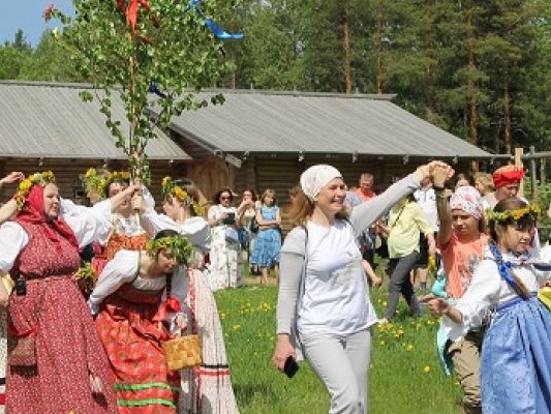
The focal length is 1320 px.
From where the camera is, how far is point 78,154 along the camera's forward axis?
107 feet

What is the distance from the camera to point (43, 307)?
28.4 feet

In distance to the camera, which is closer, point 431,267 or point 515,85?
point 431,267

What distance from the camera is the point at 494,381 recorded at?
6.52 meters

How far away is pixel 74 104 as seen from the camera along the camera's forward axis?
36.0 metres

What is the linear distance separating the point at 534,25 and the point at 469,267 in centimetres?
5087

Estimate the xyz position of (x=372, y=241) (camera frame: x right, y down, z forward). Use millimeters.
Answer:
(1385, 493, 18768)

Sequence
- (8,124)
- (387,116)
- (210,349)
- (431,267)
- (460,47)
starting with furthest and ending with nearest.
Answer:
(460,47)
(387,116)
(8,124)
(431,267)
(210,349)

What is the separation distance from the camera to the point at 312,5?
56.8 meters

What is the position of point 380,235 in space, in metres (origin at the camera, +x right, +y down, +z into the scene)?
(1.66, 0.45, 20.66)

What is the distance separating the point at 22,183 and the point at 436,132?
3156cm

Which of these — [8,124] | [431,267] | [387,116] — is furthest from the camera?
[387,116]

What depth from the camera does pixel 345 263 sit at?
7248 millimetres

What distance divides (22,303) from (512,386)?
11.7 feet

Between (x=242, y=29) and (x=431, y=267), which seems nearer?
(x=431, y=267)

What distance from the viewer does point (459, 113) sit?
55.0 meters

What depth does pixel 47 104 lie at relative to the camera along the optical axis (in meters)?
35.6

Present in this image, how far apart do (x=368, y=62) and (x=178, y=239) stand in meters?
47.1

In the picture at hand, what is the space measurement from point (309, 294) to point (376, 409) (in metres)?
2.51

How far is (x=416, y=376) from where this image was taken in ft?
36.0

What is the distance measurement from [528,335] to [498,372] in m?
0.24

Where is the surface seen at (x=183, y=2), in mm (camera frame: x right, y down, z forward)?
(-728, -1621, 10531)

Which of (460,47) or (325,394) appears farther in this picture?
(460,47)
